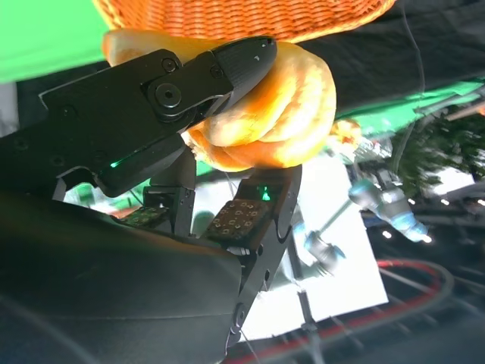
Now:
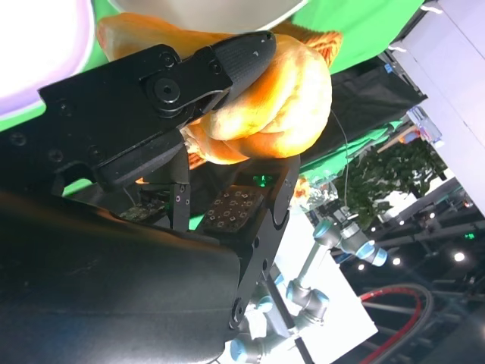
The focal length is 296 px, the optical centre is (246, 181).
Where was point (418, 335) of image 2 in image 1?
[427, 313]
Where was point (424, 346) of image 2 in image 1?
[428, 324]
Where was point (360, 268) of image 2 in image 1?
[387, 235]
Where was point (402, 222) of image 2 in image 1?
[446, 202]
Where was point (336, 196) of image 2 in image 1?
[389, 154]
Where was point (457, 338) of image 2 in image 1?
[466, 327]
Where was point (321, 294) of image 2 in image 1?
[339, 252]
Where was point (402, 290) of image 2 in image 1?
[424, 268]
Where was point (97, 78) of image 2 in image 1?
on the gripper
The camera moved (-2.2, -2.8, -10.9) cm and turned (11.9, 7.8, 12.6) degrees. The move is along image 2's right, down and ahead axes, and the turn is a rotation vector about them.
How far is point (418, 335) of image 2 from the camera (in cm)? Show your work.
Same point in image 1: (427, 313)
Lens distortion: small
With the camera's turn undone = (427, 313) rotated by (-11.9, -7.8, -12.6) degrees = (422, 338)
Disparity in x = 422 − 418 = 4 px, too small to triangulate
Depth ≈ 432.6 cm
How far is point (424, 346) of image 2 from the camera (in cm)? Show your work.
Same point in image 1: (428, 324)
Lens distortion: small
With the camera's turn undone = (428, 324) rotated by (-11.9, -7.8, -12.6) degrees = (427, 350)
Disparity in y = 350 − 346 = 4 px, too small to triangulate
Depth ≈ 407.5 cm
